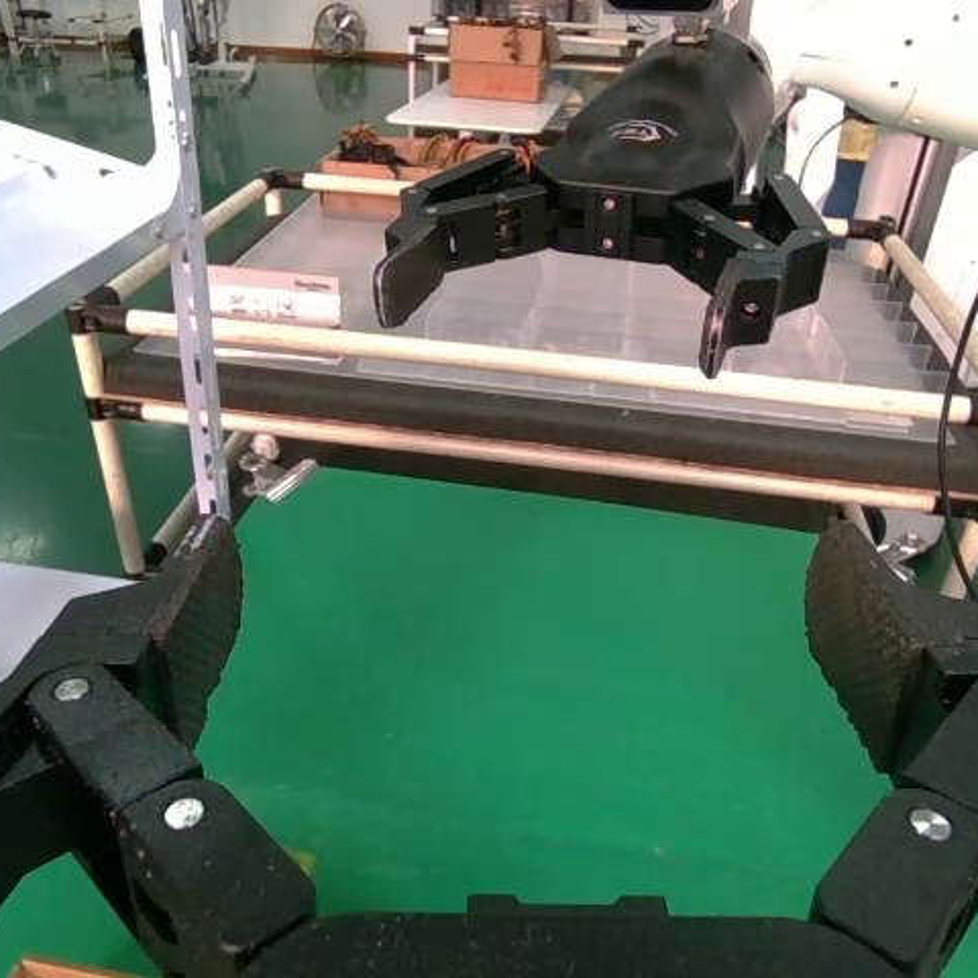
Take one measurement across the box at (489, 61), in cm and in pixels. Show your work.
Actual size ≈ 33.3 cm
Endpoints: (451, 60), (549, 65)
Size in the image = √((549 − 451)² + (65 − 60)²) = 98 px
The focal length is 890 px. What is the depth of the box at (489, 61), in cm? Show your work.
Distance from the camera = focal length × actual size ÷ size in the image = 890 × 33.3 ÷ 98 = 302.4 cm
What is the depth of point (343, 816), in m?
0.54
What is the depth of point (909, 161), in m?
1.74
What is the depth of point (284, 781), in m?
0.56
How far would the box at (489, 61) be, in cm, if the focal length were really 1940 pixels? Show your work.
Distance from the camera = focal length × actual size ÷ size in the image = 1940 × 33.3 ÷ 98 = 659.2 cm
